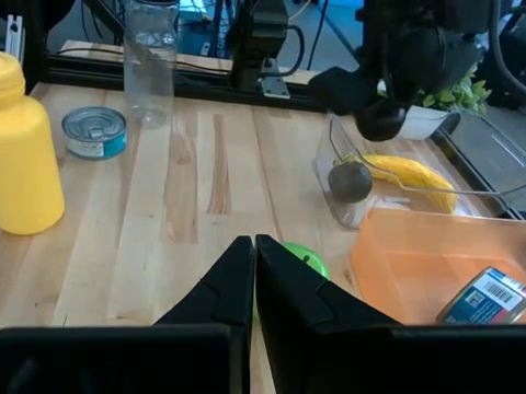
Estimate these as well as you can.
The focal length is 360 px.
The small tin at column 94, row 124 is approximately 7.7 cm in width.
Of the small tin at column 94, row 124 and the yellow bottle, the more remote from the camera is the small tin.
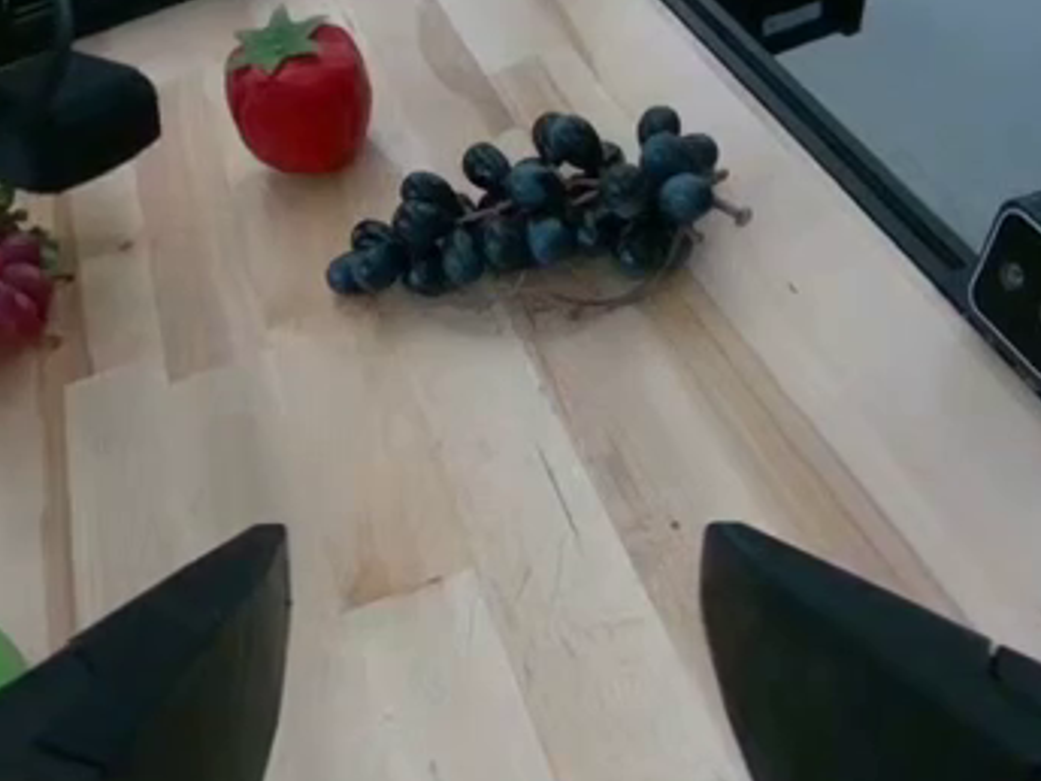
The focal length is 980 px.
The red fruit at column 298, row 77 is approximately 6.1 cm in width.
